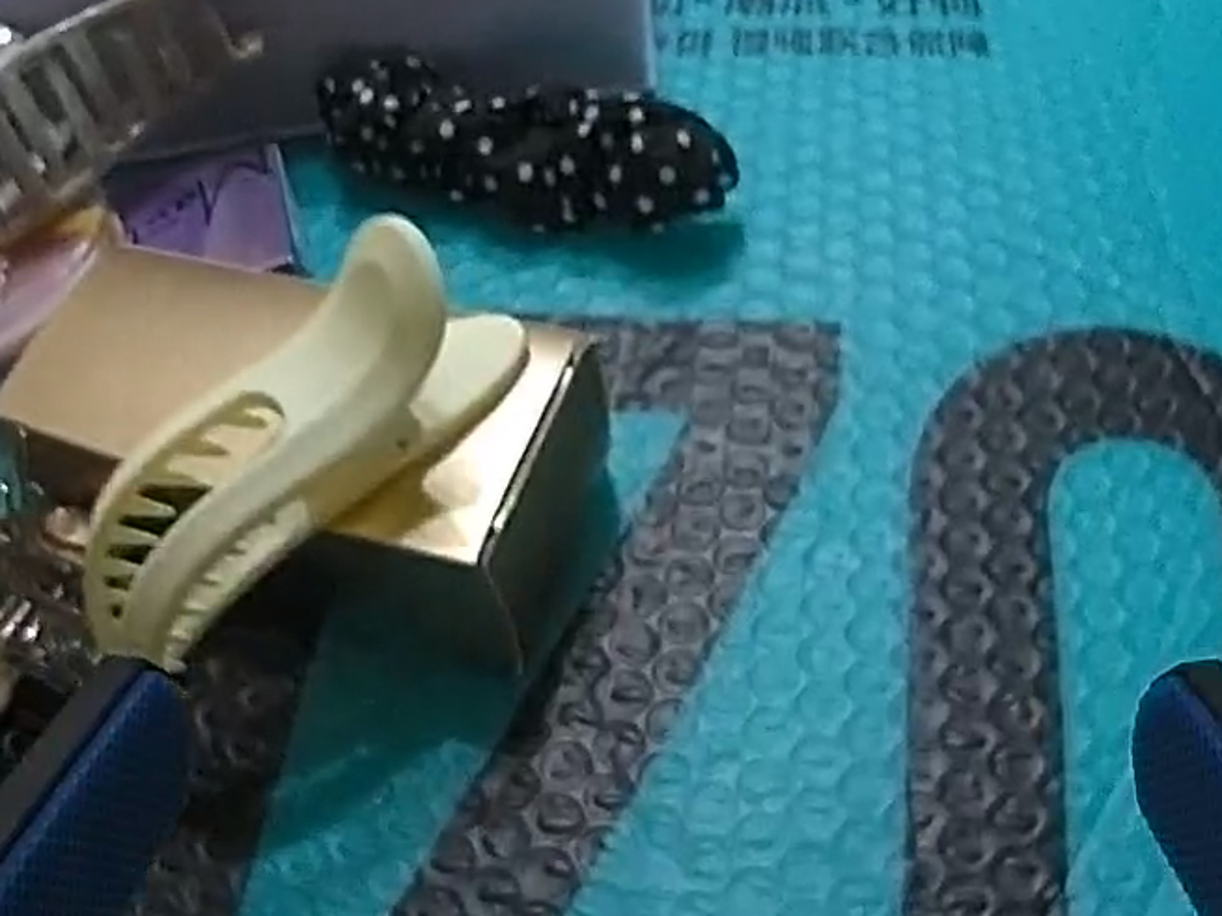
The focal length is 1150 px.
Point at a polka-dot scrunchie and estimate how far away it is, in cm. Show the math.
Position in the image: (568, 161)
Endpoints: (513, 218), (534, 90)
Span in pixels = √((534 - 513)² + (218 - 90)²) = 130 px
Actual span ≈ 2.7 cm
Distance from the camera = focal length · actual span / span in pixels = 1150 · 2.7 / 130 = 23.9 cm
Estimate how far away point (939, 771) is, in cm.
16.0
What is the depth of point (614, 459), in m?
0.204
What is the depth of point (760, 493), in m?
0.196
